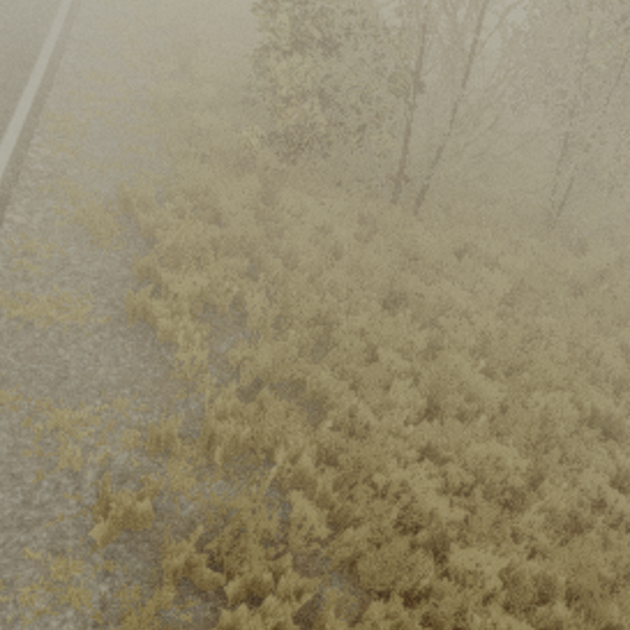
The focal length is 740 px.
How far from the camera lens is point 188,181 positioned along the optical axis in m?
11.2

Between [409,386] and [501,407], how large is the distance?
119cm

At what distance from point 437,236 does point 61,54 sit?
27.1 ft

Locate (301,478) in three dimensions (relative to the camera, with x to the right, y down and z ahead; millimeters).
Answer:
(-69, 1514, 7475)

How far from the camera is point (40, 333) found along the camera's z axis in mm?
8411

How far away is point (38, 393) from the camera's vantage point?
305 inches

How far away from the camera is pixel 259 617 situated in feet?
19.2

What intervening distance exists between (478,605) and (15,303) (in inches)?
219

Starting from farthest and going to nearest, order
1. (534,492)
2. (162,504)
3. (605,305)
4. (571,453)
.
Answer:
1. (605,305)
2. (571,453)
3. (534,492)
4. (162,504)

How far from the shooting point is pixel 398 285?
410 inches

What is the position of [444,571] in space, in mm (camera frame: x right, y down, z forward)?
(1267, 2361, 7233)

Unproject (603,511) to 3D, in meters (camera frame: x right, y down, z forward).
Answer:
(3.32, 2.21, 8.38)

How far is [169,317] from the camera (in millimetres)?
8812

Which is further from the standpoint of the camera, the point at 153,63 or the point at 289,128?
the point at 153,63

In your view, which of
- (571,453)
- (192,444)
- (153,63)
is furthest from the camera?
(153,63)

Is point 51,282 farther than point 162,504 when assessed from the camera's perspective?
Yes

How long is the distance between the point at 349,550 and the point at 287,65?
7.31 m

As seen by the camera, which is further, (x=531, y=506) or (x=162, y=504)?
(x=531, y=506)

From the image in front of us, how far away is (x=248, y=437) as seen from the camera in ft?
24.6

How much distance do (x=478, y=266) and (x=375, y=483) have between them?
5.52 metres

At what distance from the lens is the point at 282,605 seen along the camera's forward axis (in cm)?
606

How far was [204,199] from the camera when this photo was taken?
1114 centimetres

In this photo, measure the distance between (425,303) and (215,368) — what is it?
3114mm
